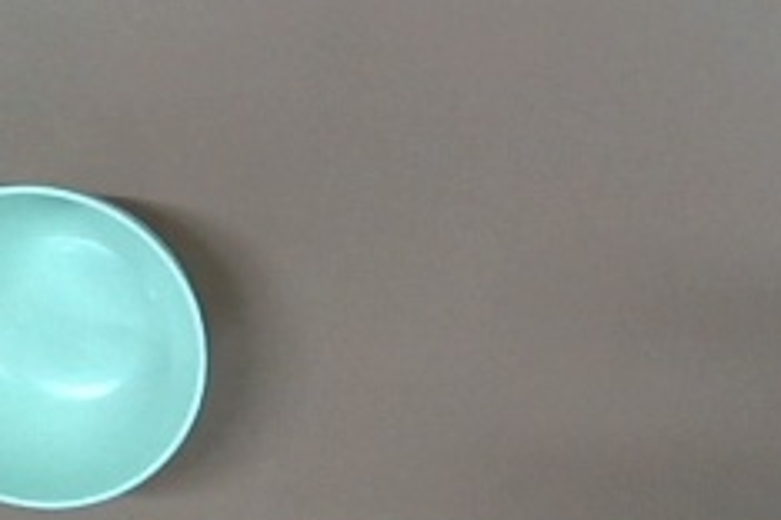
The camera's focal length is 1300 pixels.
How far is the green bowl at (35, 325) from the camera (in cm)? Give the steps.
True size ≈ 13.3 cm
Edge pixels: (38, 188), (38, 508)
Size in pixels = 508 − 188 = 320 px
Distance = focal length × true size ÷ size in pixels = 1300 × 13.3 ÷ 320 = 54.0 cm
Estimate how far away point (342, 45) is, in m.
0.534
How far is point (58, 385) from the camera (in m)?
0.566
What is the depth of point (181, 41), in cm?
53.6
